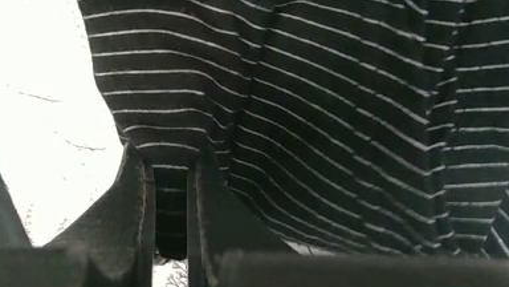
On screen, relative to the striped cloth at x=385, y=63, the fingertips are lower.
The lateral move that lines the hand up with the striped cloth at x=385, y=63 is 2.0 inches to the right.
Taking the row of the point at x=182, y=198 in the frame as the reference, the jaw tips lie above it.
